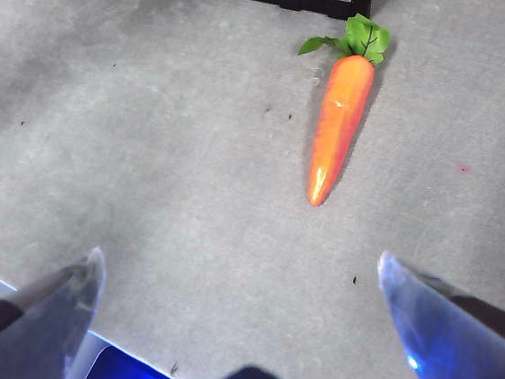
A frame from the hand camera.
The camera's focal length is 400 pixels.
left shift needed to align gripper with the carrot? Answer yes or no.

no

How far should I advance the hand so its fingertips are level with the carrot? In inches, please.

11.2 inches

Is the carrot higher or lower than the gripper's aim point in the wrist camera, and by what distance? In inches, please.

up 2.3 inches

